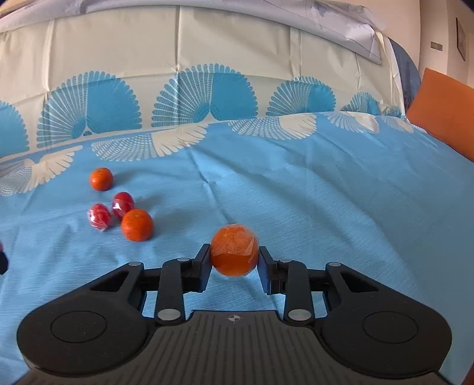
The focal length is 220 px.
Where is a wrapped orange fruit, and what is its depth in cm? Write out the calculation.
Location: (234, 249)
Edges: (234, 224), (234, 276)
Size in the image = 276 − 224 = 52 px
True size ≈ 3.2 cm
Distance = focal length × true size ÷ size in the image = 220 × 3.2 ÷ 52 = 13.5 cm
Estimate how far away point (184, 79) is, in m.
0.455
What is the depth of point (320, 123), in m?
0.547
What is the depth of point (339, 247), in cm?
21.8
